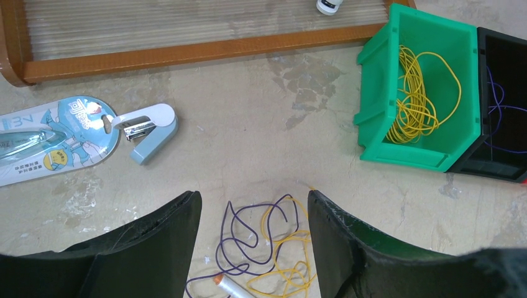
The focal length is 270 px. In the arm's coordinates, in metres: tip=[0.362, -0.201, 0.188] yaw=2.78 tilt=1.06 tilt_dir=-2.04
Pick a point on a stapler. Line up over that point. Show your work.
Stapler: at (150, 121)
Going straight down, the gripper lands at: (231, 203)
Offset right in the image ≈ -0.092 m
Offset up in the image ≈ 0.086 m
Image right, in the arm's axes = (cos(yaw), sin(yaw)) = (cos(2.78), sin(2.78)) = (-0.935, 0.354)
Image up, in the arm's axes = (-sin(yaw), cos(yaw)) = (-0.354, -0.935)
Move = offset right × image right + offset up × image up = -0.092 × (-0.935, 0.354) + 0.086 × (-0.354, -0.935) = (0.056, -0.113) m
Target = tip + move = (0.362, -0.201) + (0.056, -0.113) = (0.418, -0.314) m
Distance to move = √(0.056² + (-0.113)²) = 0.126 m
Lined up to begin with (within 0.02 m)? 0.126 ≥ 0.02, so no
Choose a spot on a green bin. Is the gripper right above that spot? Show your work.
Green bin: at (429, 33)
Going straight down, the gripper lands at: (231, 203)
Offset right in the image ≈ 0.238 m
Offset up in the image ≈ 0.214 m
Image right, in the arm's axes = (cos(yaw), sin(yaw)) = (cos(2.78), sin(2.78)) = (-0.935, 0.354)
Image up, in the arm's axes = (-sin(yaw), cos(yaw)) = (-0.354, -0.935)
Move = offset right × image right + offset up × image up = 0.238 × (-0.935, 0.354) + 0.214 × (-0.354, -0.935) = (-0.298, -0.116) m
Target = tip + move = (0.362, -0.201) + (-0.298, -0.116) = (0.064, -0.317) m
Distance to move = √((-0.298)² + (-0.116)²) = 0.320 m
Lined up (within 0.02 m)? 0.320 ≥ 0.02, so no
